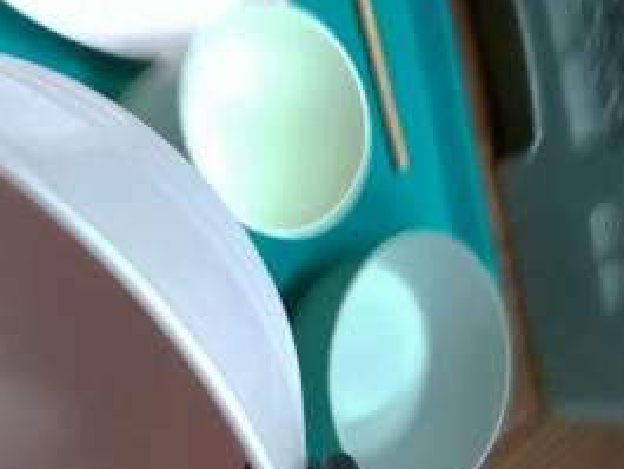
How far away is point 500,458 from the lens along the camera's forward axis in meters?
0.465

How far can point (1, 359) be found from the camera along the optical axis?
0.132 m

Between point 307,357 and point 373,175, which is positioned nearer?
point 307,357

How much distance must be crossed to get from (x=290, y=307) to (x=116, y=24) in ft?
0.486

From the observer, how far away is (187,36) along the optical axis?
1.064 ft

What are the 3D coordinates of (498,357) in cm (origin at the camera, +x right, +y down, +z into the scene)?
(9.4, 6.2, 39.1)

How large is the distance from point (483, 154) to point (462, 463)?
189mm

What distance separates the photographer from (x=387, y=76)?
1.342 ft

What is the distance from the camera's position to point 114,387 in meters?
0.131

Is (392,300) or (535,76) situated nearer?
(392,300)

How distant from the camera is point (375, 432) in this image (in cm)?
38.7

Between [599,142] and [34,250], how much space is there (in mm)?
371

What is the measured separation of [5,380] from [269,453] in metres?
0.080

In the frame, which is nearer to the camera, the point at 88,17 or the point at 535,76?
the point at 88,17

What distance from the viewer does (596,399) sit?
46.0cm

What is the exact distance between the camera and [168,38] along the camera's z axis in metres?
0.318

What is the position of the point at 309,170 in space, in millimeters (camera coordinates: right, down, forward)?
(-1, -23, 276)

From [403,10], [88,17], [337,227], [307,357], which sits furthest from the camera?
[403,10]

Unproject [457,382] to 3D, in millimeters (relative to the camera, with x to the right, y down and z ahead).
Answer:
(75, 77, 399)

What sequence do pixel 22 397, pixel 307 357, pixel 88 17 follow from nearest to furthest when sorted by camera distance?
pixel 22 397 → pixel 88 17 → pixel 307 357

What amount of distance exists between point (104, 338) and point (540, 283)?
1.256 feet

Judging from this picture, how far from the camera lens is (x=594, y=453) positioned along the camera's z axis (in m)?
0.532
